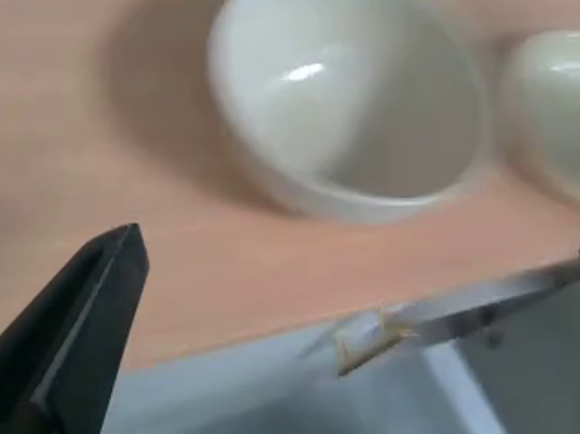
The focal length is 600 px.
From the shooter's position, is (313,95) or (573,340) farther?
(573,340)

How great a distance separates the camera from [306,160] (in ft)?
1.11

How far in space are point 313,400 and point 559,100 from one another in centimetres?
80.7

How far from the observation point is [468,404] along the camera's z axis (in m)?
1.18

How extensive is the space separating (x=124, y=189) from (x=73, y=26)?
0.10 meters

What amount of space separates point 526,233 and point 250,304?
0.19 m

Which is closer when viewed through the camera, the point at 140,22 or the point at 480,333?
the point at 140,22

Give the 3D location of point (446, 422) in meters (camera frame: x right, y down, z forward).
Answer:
(0.315, 0.412, 1.146)

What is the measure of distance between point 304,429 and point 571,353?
1.594ft

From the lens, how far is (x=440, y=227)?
35.6cm

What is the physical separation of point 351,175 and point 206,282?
10.2cm

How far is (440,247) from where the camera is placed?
352 mm

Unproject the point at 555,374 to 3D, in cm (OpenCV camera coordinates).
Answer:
(42.1, 25.0, 89.8)

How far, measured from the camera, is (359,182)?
0.33 metres

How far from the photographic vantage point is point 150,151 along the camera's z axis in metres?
0.32

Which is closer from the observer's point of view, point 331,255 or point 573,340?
point 331,255

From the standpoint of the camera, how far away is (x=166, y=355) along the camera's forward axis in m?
0.28

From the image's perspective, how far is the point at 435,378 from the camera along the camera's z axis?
1177 millimetres

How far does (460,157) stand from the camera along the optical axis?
0.985ft

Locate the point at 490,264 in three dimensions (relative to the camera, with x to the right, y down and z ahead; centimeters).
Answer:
(12.3, 2.9, 35.8)

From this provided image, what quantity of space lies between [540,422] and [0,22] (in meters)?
0.96
